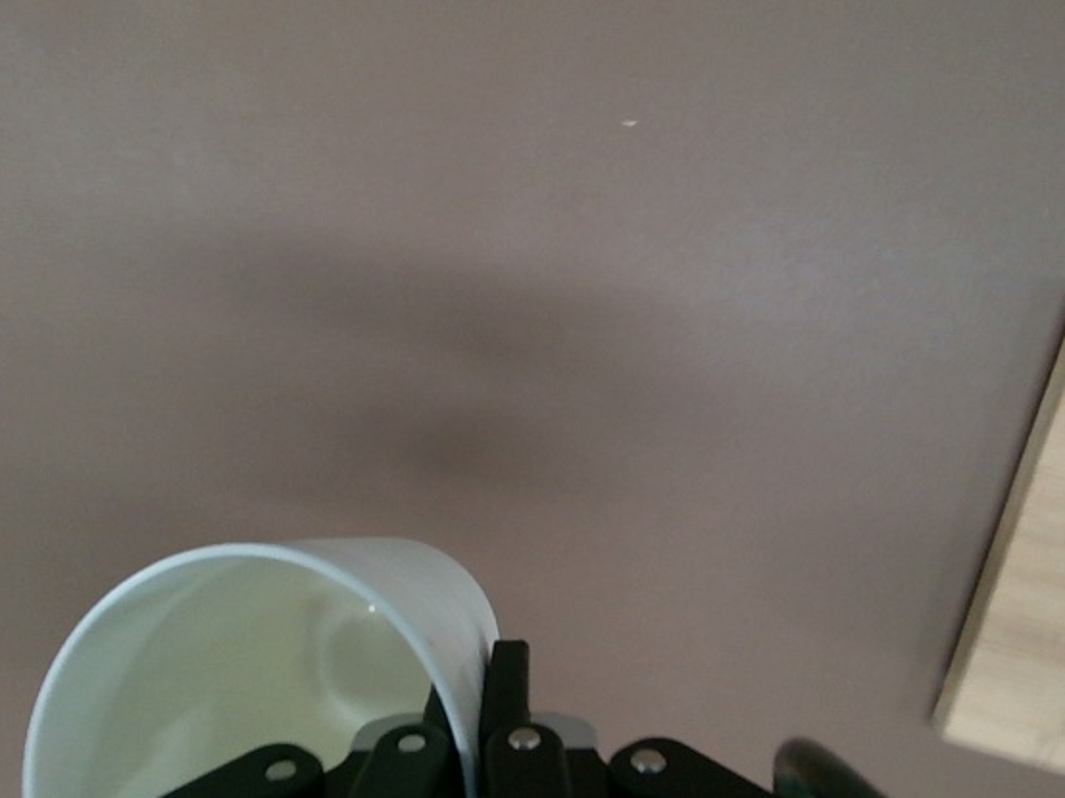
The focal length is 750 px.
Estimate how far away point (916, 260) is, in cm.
35.5
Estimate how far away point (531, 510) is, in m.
0.403
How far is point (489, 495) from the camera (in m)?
0.405
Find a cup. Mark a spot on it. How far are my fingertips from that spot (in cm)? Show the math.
Where the fingertips would meet: at (484, 679), depth ≈ 16.4 cm
Cup: at (235, 647), depth ≈ 18.6 cm
Forward = object depth - fingertip depth = 18.6 - 16.4 = 2.2 cm
Right of the fingertips ≈ -6.4 cm
Down from the fingertips ≈ 0.0 cm
Straight-line distance = √(forward² + right² + down²) = √(2.2² + (-6.4)² + 0.0²) = 6.8 cm
